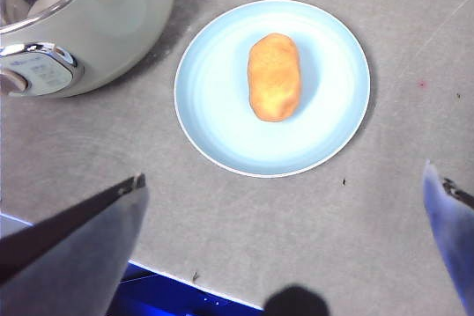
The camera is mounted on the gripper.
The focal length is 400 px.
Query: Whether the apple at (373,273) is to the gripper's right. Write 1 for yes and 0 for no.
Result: Apple not visible
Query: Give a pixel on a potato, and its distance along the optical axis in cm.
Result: (274,77), 37 cm
